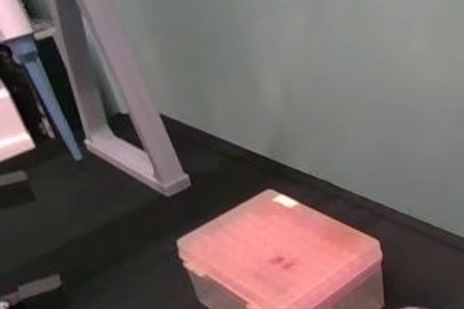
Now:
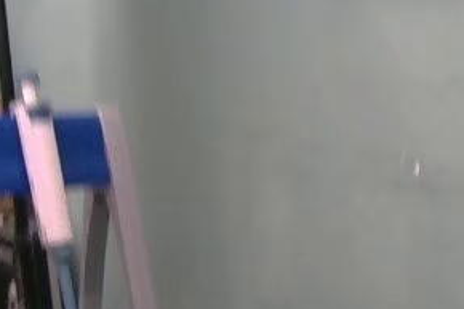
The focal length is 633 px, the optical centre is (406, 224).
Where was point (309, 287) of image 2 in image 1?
[328, 59]
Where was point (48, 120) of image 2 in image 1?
out of view
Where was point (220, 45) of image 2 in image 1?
out of view
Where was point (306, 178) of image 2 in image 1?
out of view
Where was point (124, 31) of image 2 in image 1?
out of view
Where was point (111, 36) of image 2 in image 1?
out of view
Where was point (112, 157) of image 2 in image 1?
out of view
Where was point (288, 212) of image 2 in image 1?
out of view
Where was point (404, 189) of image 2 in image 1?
out of view
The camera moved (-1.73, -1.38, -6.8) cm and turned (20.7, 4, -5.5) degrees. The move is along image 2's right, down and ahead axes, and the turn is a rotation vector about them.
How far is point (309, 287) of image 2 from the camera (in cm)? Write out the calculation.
Same point in image 1: (328, 59)
Lens distortion: small
Corrected for the turn = (328, 59) rotated by (-20.7, -4, 5.5) degrees = (290, 282)
Parallax in x = 290 - 309 = -19 px
Pixels from centre = 290 - 406 = -116 px
Depth = (focal length · move right - pixels from centre · move ahead) / parallax = (633 · (-1.73) - (-116) · (-6.8)) / (-19) = (-1095.09 - 788.8) / (-19) = -1883.89 / (-19) = 99.2 cm
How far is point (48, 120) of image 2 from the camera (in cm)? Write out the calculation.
Same point in image 1: out of view, so can't triangulate
Depth ≈ 52.3 cm
